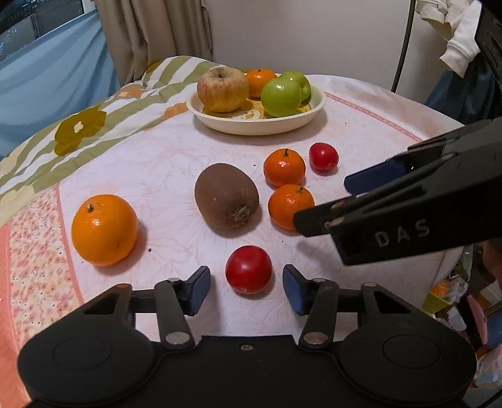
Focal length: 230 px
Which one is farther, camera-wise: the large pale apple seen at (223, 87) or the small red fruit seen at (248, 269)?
The large pale apple.
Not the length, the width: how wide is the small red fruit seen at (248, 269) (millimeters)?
Around 30 millimeters.
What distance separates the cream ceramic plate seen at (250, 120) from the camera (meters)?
Around 0.240 meters.
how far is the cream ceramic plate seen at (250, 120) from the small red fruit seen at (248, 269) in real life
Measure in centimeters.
Around 16.8 centimeters.
